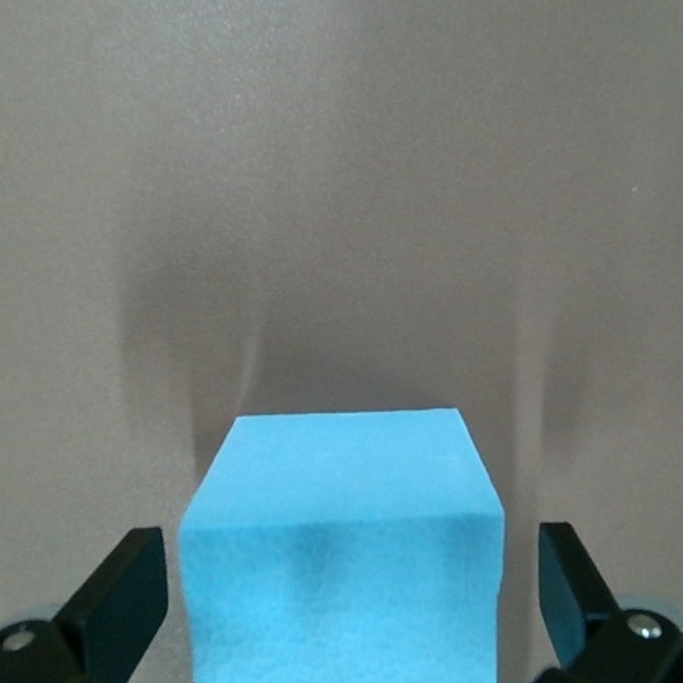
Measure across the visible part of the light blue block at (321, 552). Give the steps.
Actual size ≈ 5.8 cm
Opposite edges: (182, 552), (502, 552)
Apparent size = 502 - 182 = 320 px
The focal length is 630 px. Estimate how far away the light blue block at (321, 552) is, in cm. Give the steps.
Depth = focal length × actual size / apparent size = 630 × 5.8 / 320 = 11.4 cm
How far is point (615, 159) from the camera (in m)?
0.165
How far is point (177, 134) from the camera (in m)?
0.157
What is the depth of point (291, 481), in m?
0.130
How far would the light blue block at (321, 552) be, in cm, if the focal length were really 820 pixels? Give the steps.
Depth = focal length × actual size / apparent size = 820 × 5.8 / 320 = 14.9 cm
